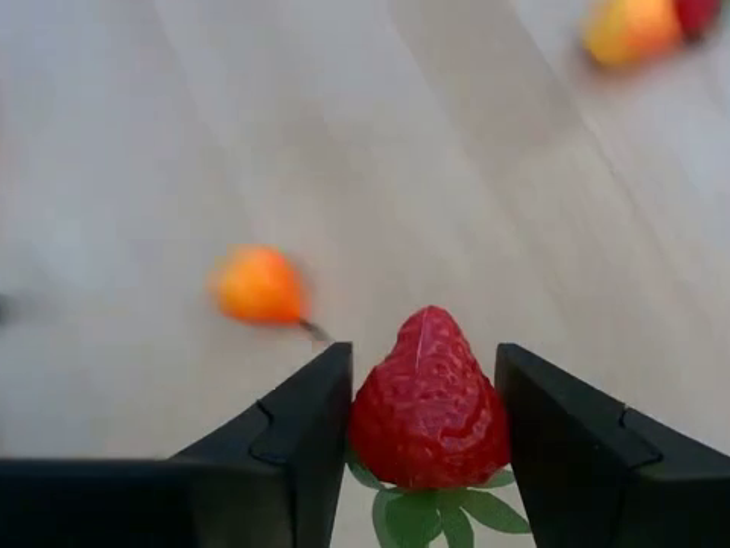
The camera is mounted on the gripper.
Along the viewing direction, how far away is the red strawberry located at (429,402), in centimeters? -> 8.7 cm
What's the distance to the surface at (78,244) from the camera position, in centimeters? -> 22.3 cm
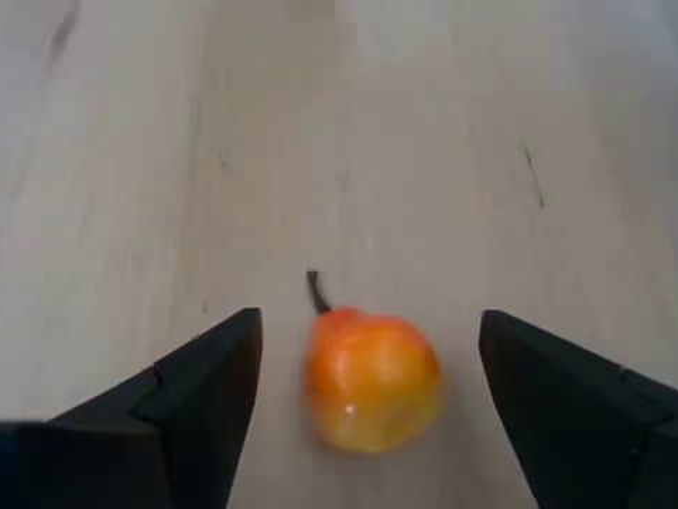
Along the viewing direction, how far away is the small orange pear-shaped fruit located at (372,378), in centimeters? -> 9.7 cm
What's the distance to the surface at (204,69) from the camera position, in centimeters? -> 16.1 cm
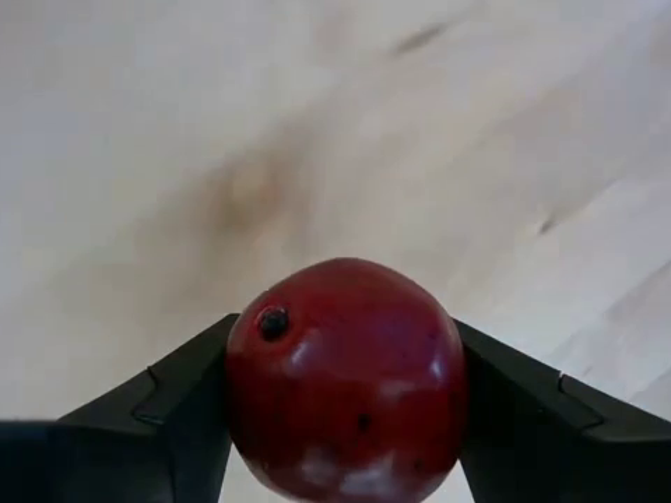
Along the viewing direction, how far away is the red fruit located at (348,377), in centimeters? -> 7.2 cm
What's the distance to the surface at (302,354) from the camera position, in centimeters? -> 7.3 cm
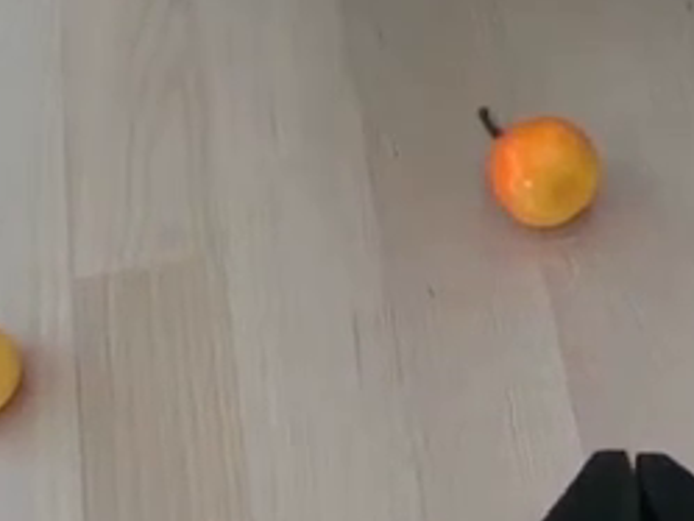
Along the viewing direction, how far away is the surface at (241,444), in centimeters? -> 26.8 cm
What's the distance to the surface at (229,232) from the camera position, in centimeters? -> 29.5 cm
